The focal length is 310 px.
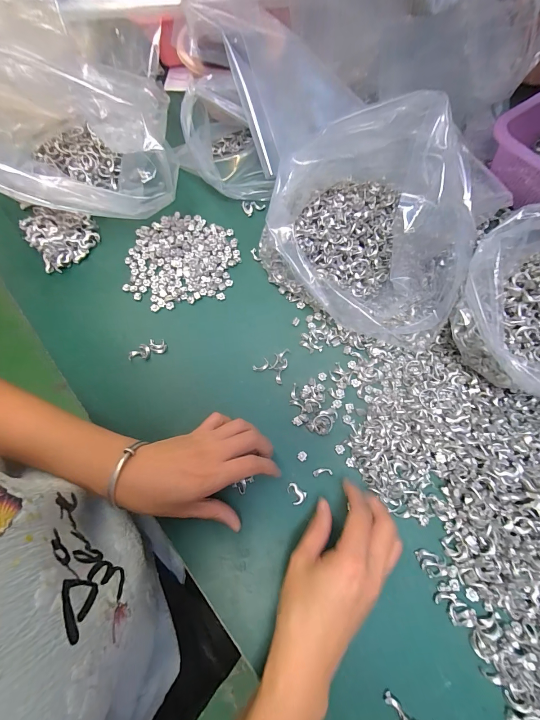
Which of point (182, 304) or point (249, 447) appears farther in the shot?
point (182, 304)

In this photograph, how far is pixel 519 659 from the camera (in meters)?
0.255

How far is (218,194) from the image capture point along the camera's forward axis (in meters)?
0.445

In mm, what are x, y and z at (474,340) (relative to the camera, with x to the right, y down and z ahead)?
(200, -19, 303)

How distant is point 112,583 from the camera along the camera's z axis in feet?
0.701

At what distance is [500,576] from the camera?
269mm

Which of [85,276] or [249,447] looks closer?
[249,447]

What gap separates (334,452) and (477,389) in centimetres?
16.7

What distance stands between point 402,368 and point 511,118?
0.338 meters

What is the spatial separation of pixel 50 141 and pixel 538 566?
2.472 feet

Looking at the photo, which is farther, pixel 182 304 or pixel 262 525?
pixel 182 304

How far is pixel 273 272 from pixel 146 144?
0.617 ft

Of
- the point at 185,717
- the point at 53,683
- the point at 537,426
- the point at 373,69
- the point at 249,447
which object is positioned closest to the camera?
the point at 53,683

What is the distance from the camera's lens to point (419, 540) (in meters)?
0.291

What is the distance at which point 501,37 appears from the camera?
1.166 ft

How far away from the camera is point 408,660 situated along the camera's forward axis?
25.8cm

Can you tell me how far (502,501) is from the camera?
28.2 cm

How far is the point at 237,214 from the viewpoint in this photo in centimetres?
42.9

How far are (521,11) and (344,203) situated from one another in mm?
316

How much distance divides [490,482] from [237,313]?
308 mm

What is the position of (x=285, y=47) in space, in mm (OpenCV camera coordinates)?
(18, -362, 359)

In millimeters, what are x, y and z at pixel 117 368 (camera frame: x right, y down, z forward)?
(-174, 9, 354)

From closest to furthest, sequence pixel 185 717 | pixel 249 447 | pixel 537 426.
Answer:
pixel 249 447
pixel 537 426
pixel 185 717
